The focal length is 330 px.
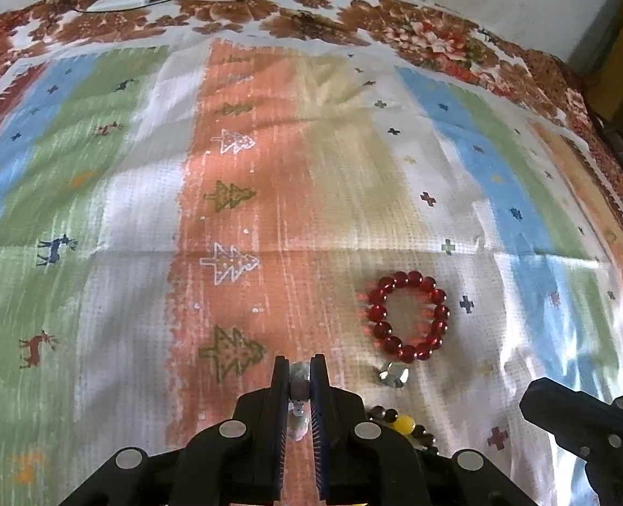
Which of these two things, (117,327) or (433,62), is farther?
(433,62)

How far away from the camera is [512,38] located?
782 mm

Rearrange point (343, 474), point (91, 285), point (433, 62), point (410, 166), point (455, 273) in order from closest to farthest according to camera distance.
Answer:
point (343, 474) → point (91, 285) → point (455, 273) → point (410, 166) → point (433, 62)

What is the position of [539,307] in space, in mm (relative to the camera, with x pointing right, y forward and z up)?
(238, 283, -50)

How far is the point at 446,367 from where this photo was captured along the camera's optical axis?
226 millimetres

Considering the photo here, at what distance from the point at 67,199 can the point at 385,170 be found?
0.307m

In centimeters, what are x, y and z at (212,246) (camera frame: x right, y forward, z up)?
(-7.3, 24.1, 0.5)

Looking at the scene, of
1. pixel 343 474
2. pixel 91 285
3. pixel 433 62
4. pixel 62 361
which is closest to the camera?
pixel 343 474

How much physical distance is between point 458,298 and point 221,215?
208 millimetres

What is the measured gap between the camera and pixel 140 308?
0.654ft

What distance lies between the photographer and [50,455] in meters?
0.126

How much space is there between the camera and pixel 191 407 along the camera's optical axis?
17.2cm

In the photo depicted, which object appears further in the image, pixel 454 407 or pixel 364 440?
pixel 454 407

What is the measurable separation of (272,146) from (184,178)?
0.312ft

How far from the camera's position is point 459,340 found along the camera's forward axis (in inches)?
9.48

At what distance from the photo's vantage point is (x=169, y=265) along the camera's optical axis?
224 millimetres

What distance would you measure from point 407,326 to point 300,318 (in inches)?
3.24

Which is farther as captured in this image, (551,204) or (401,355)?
(551,204)

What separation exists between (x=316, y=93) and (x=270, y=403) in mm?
400

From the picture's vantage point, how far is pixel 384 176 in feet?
1.071

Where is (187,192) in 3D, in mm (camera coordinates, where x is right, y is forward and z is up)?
(-104, 265, 53)

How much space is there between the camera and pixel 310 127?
1.151 ft

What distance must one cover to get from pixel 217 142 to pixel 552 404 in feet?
1.075
